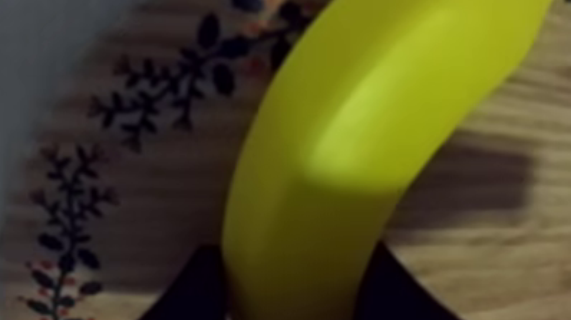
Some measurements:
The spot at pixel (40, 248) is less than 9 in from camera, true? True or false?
true
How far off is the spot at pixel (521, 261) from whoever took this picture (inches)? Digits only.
6.5
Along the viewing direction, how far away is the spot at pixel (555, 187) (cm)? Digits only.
15.4
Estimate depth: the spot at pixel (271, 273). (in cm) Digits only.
10.8
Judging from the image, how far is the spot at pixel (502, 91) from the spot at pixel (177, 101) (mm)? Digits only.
84
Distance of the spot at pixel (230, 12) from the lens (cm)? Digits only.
12.4
